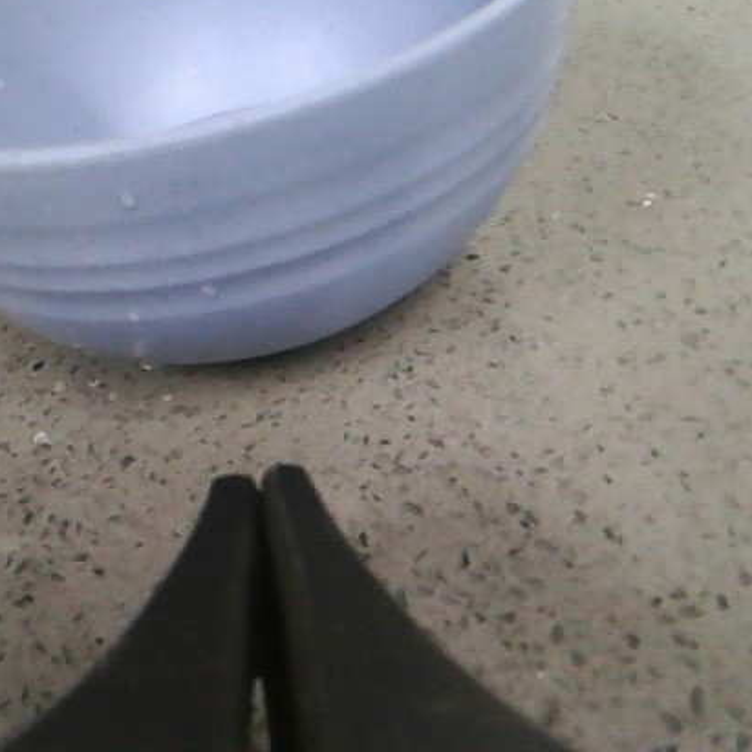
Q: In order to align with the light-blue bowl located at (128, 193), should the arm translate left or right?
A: left
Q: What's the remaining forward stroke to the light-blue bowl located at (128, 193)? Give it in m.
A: 0.023 m
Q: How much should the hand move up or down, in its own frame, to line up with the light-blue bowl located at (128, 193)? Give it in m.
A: up by 0.040 m
